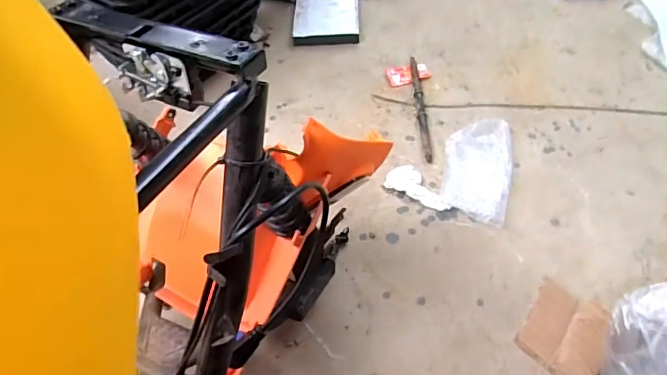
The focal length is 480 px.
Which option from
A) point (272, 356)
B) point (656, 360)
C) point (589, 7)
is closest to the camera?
point (656, 360)

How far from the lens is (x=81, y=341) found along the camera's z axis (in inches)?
10.71

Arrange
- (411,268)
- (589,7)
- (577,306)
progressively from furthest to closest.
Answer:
(589,7) > (411,268) > (577,306)

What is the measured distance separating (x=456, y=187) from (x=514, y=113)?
243 mm

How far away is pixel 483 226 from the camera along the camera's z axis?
32.37 inches

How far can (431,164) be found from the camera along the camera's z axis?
90.9 cm

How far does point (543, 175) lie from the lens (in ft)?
2.85

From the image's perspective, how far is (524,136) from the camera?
0.94 m

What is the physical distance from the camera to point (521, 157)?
90.3cm

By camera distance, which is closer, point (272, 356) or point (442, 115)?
point (272, 356)

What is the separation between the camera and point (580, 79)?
1.03 metres

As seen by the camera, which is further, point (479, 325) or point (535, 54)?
point (535, 54)

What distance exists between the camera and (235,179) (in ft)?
1.34

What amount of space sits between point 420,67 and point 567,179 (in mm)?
389

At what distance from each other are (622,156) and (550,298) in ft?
1.56

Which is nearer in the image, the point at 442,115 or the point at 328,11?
the point at 442,115

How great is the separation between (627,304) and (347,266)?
0.40 meters

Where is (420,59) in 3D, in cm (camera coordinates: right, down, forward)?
(19.7, -28.9, 109.2)

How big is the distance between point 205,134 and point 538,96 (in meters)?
0.86

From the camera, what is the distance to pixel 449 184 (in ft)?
2.88

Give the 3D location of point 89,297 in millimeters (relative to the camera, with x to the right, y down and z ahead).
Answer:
(-130, 59, 259)

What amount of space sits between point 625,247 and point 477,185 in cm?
25.3

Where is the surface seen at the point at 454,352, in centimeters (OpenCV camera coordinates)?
(17.4, 23.8, 69.7)
